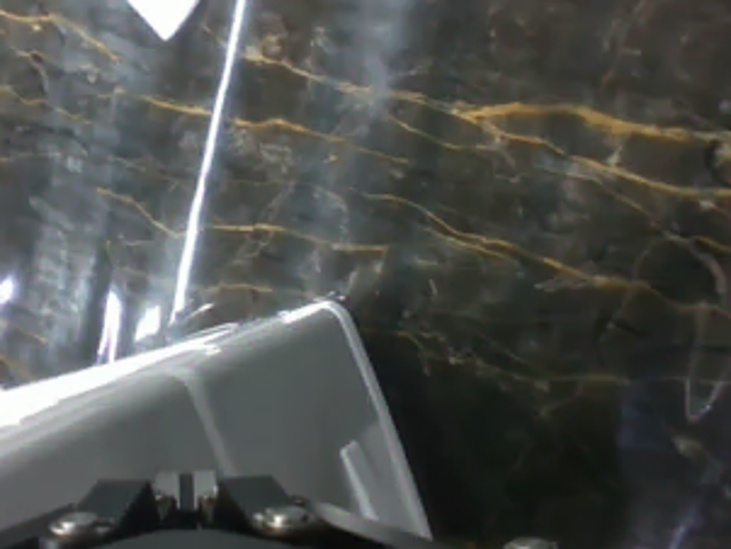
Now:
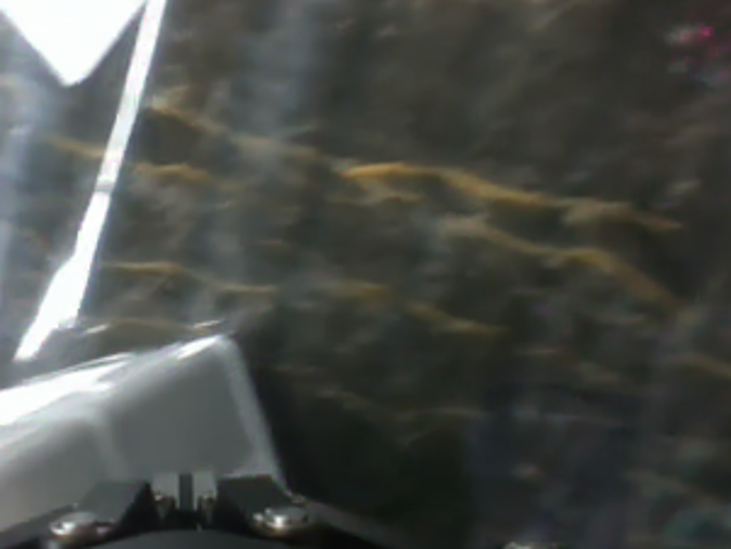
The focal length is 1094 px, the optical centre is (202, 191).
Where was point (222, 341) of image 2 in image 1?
[330, 306]
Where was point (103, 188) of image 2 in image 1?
[202, 148]
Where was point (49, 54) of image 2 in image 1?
[141, 10]
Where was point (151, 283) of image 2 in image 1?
[254, 246]
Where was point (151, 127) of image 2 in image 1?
[248, 80]
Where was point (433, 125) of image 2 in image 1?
[556, 59]
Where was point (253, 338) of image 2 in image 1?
[370, 302]
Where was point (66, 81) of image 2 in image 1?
[160, 37]
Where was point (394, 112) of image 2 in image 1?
[511, 48]
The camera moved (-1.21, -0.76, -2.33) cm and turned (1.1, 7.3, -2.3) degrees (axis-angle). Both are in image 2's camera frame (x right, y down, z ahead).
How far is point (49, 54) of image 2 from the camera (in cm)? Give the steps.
In image 1: (141, 10)
Lens distortion: small
Corrected for the turn = (141, 10) rotated by (-1.1, -7.3, 2.3) degrees = (7, 24)
Parallax in x = 7 - 49 = -42 px
Pixels from centre = 7 - 202 = -195 px
Depth = (focal length * move right - pixels from centre * move ahead) / parallax = (1094 * (-1.21) - (-195) * (-2.33)) / (-42) = (-1323.74 - 454.35) / (-42) = -1778.09 / (-42) = 42.3 cm
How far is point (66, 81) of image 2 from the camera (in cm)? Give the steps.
In image 1: (160, 37)
Lens distortion: small
Corrected for the turn = (160, 37) rotated by (-1.1, -7.3, 2.3) degrees = (25, 52)
Parallax in x = 25 - 66 = -41 px
Pixels from centre = 25 - 202 = -177 px
Depth = (focal length * move right - pixels from centre * move ahead) / parallax = (1094 * (-1.21) - (-177) * (-2.33)) / (-41) = (-1323.74 - 412.41) / (-41) = -1736.15 / (-41) = 42.3 cm
